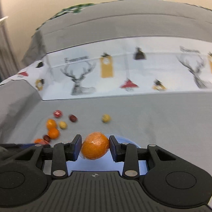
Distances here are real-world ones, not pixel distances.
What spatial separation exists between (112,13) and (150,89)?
425mm

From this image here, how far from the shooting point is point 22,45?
0.761 m

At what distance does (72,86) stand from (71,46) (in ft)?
0.715

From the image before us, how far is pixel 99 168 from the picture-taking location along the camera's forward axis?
257 mm

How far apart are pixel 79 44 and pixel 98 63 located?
14.7 cm

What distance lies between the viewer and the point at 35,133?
379 millimetres

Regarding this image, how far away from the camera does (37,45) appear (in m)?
0.650

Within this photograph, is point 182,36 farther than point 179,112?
Yes

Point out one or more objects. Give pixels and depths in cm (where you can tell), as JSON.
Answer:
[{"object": "blue plate", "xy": [143, 168]}, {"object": "wrapped orange", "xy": [94, 145], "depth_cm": 13.1}]

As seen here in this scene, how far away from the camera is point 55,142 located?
344 millimetres

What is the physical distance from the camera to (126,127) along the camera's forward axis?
359mm

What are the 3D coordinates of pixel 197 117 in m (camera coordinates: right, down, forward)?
(0.312, 0.037, 0.326)

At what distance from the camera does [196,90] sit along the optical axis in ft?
1.445

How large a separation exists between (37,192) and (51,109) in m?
0.498

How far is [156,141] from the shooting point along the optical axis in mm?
295

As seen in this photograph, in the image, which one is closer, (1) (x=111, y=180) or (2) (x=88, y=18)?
(1) (x=111, y=180)

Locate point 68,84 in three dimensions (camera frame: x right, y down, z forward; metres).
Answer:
(-0.196, -0.118, 0.617)
